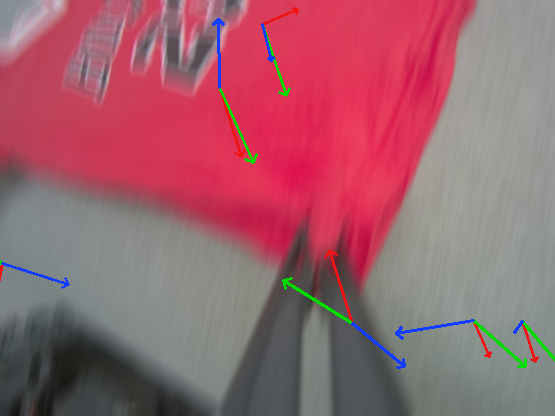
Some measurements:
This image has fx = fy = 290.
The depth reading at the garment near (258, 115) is 0.166 m.
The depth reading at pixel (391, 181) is 0.129 m.
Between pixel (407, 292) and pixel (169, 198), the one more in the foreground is pixel (407, 292).
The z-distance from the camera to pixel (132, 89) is 0.212 m.
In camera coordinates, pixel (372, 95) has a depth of 0.144 m.
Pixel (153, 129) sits 0.192 m from the camera.
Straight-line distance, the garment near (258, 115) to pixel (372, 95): 0.063 m.
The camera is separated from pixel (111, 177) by 0.190 m.
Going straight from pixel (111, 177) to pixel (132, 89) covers 0.069 m.
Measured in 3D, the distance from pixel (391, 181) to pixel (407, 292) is 0.051 m.
